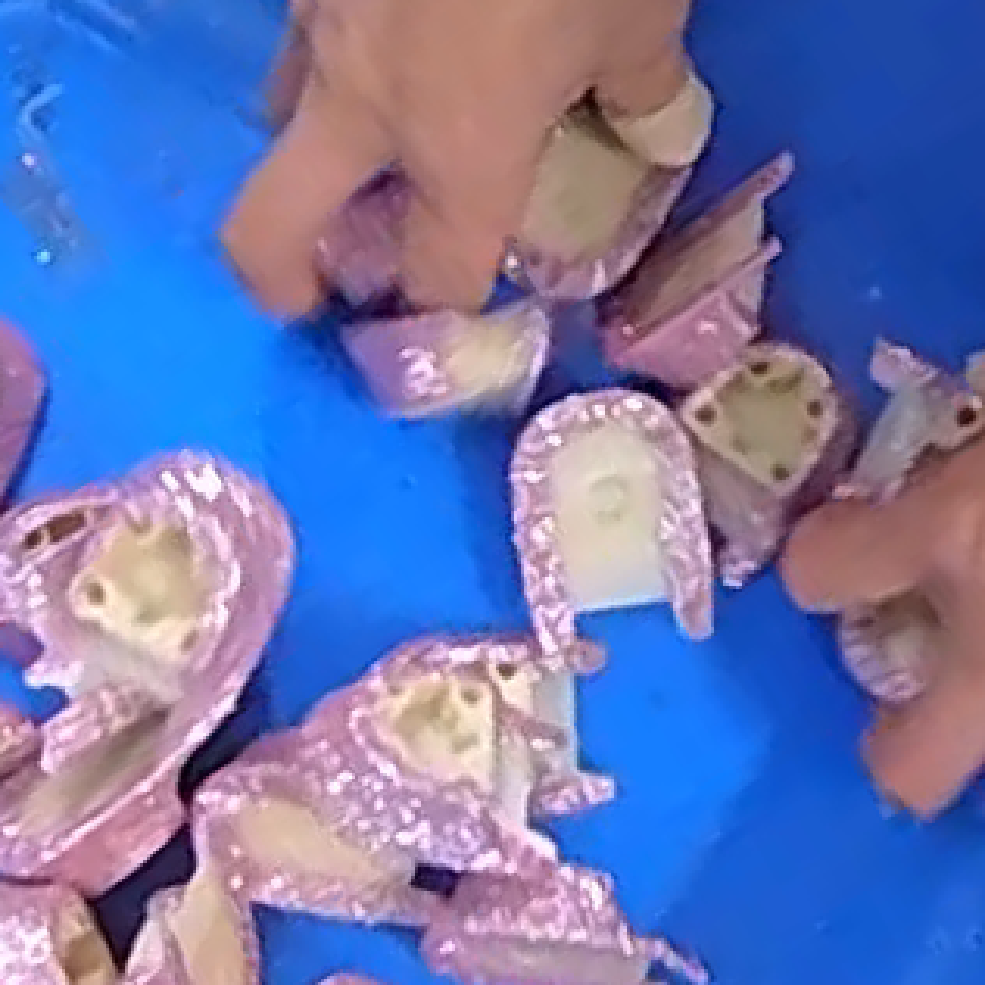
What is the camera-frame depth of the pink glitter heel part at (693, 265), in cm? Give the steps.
Edge pixels: (794, 161), (607, 360)
Physical size parallel to the image plane ≈ 6.0 cm
Size in pixels = √((794 − 607)² + (360 − 161)²) = 273 px
Focal length ≈ 1830 px
Distance = focal length × physical size / size in pixels = 1830 × 6.0 / 273 = 40.2 cm
